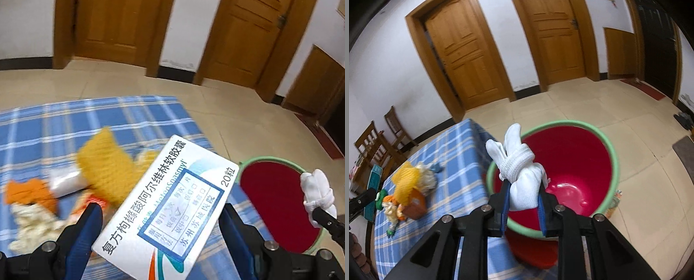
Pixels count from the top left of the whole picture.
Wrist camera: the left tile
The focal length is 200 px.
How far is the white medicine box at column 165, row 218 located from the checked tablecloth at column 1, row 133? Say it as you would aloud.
one foot
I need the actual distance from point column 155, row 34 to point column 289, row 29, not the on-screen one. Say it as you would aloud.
five feet
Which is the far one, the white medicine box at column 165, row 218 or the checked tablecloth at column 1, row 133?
the checked tablecloth
